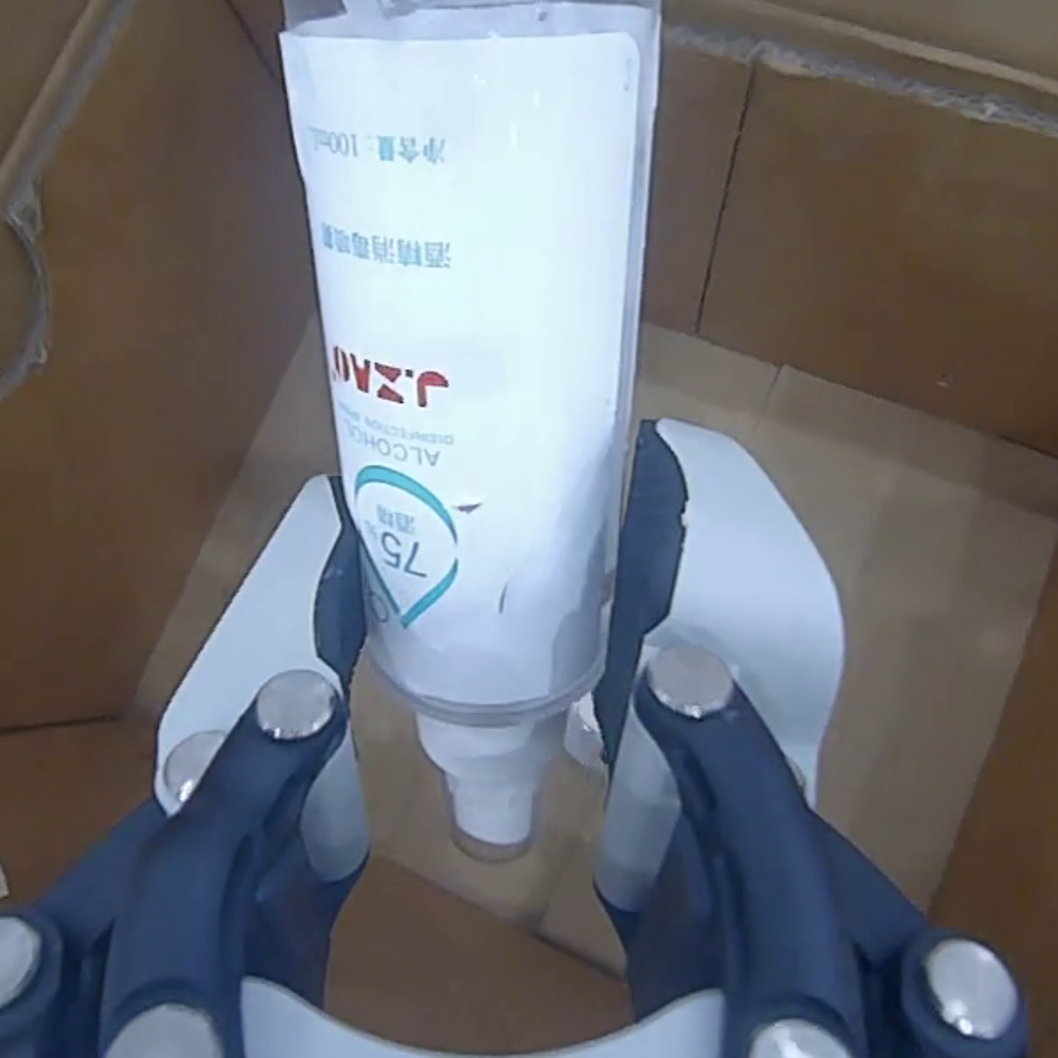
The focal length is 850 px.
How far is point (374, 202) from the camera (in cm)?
9.1
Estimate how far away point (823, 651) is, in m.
0.094
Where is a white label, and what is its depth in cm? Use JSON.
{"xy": [466, 271], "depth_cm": 9.2}
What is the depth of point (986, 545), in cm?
28.9
